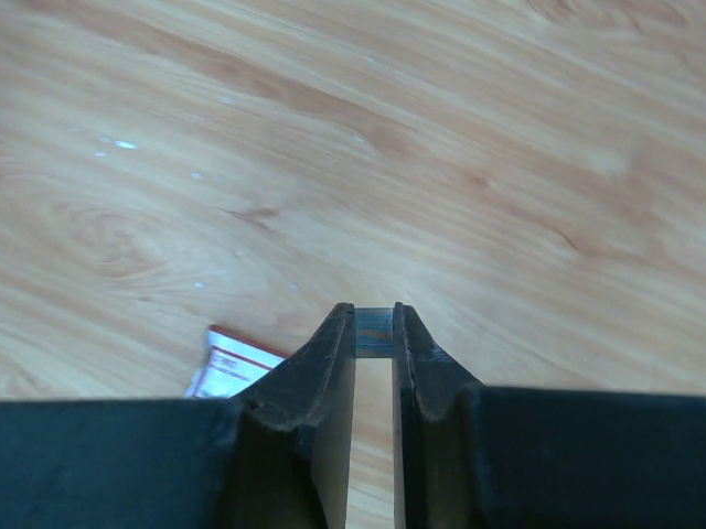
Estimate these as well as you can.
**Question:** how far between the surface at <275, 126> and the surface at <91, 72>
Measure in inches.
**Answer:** 3.8 inches

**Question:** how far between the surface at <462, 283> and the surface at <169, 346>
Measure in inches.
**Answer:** 5.8 inches

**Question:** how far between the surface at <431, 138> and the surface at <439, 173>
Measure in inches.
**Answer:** 0.7 inches

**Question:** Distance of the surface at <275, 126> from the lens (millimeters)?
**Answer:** 236 millimeters

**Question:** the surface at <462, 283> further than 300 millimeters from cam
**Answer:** No

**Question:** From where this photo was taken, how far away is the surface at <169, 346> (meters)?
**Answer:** 0.235 meters

